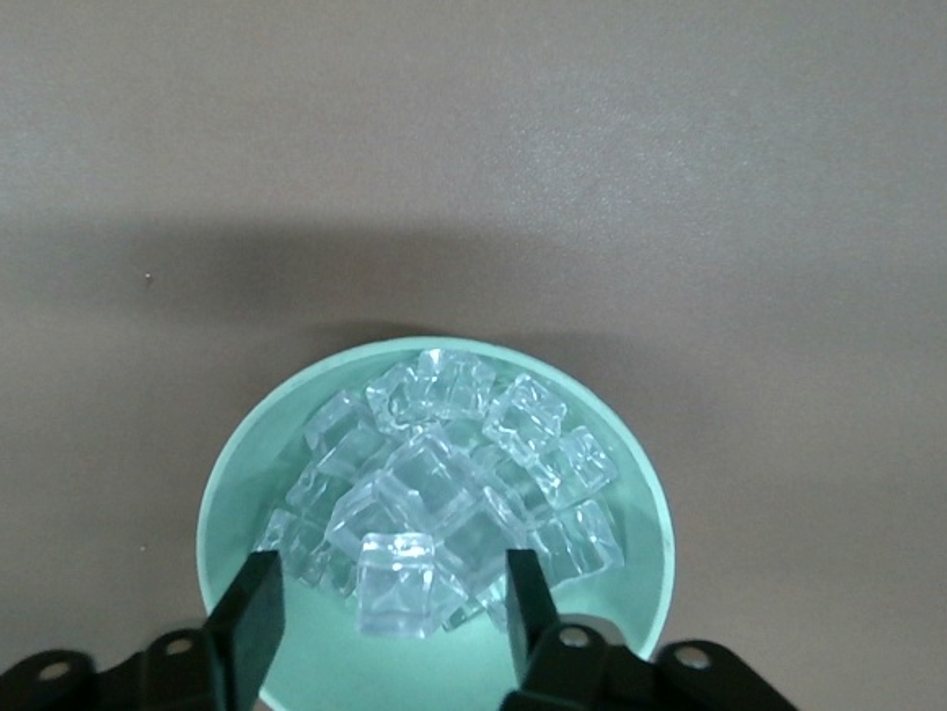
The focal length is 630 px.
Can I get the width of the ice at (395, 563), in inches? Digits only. 0.9
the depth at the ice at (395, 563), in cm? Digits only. 19.6
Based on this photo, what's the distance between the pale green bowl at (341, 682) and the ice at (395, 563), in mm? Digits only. 45
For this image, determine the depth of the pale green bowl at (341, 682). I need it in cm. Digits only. 20.2
